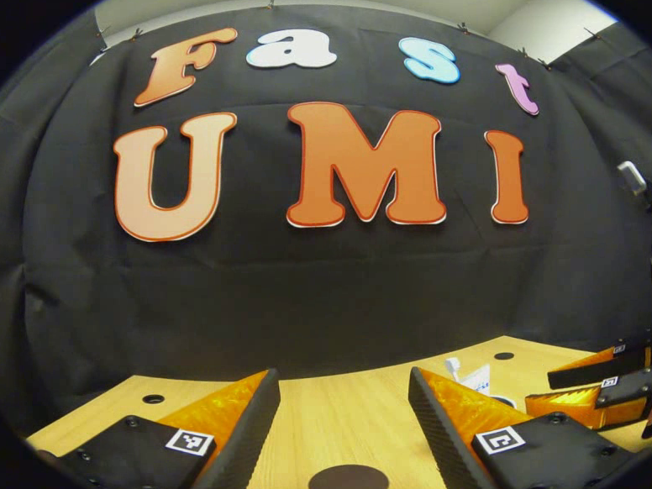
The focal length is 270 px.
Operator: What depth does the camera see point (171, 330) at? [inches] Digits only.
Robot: 20.3
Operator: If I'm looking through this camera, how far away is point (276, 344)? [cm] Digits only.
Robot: 55.5
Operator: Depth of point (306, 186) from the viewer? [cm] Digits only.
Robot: 55.7
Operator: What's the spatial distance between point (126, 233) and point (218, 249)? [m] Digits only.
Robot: 0.243
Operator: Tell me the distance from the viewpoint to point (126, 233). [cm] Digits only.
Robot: 49.6
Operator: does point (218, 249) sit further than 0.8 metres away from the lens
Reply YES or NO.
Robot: NO
